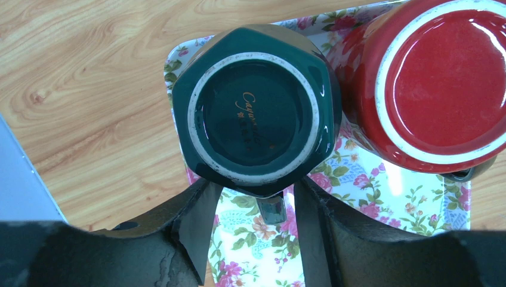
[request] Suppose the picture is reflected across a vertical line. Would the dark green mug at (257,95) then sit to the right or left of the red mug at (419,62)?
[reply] right
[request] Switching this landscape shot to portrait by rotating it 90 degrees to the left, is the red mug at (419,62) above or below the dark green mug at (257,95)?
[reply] above
